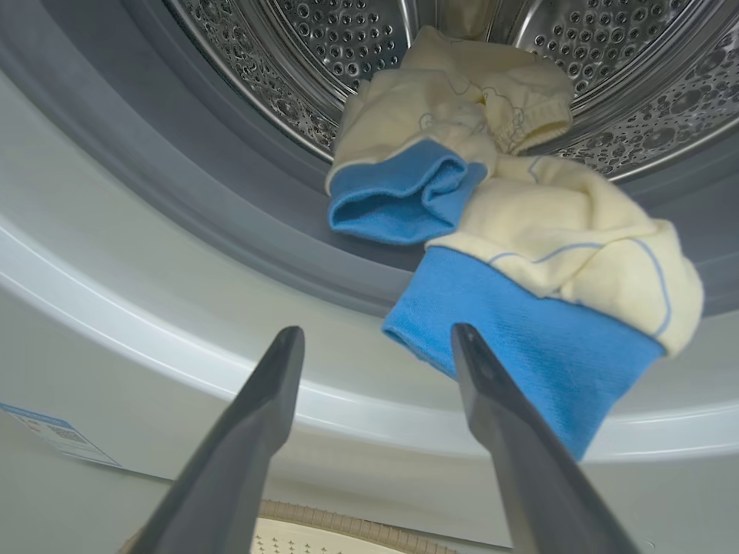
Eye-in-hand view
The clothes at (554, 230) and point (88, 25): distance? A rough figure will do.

18 cm

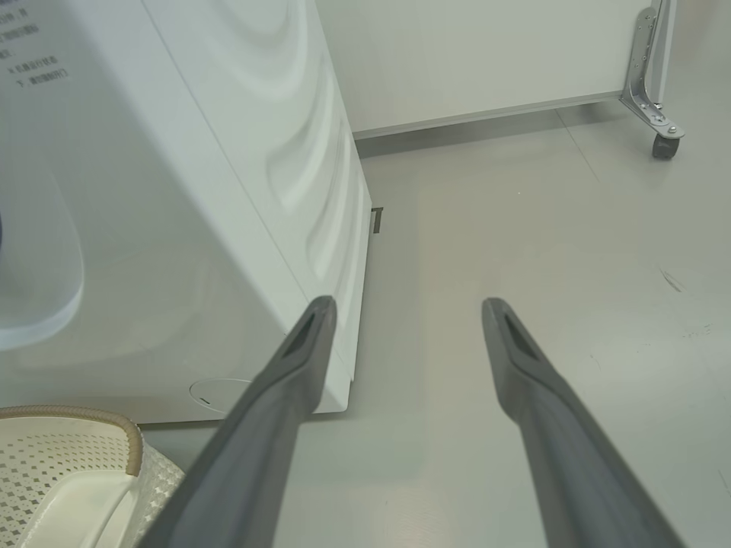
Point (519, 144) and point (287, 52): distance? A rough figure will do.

62 cm

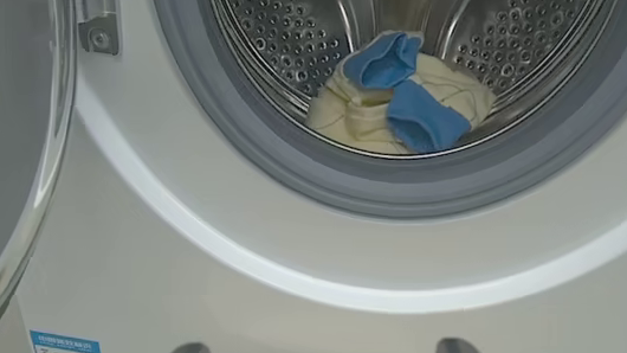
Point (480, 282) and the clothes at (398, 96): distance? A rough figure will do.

17 cm

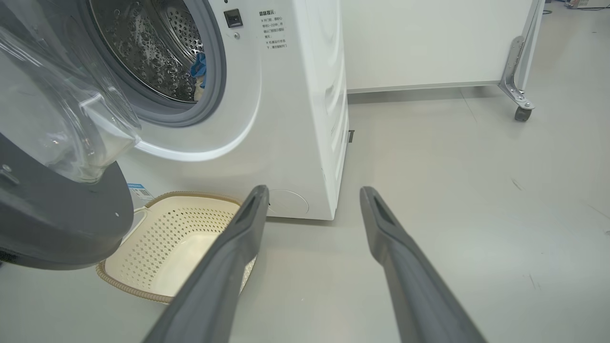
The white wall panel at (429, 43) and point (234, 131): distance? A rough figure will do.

79 cm

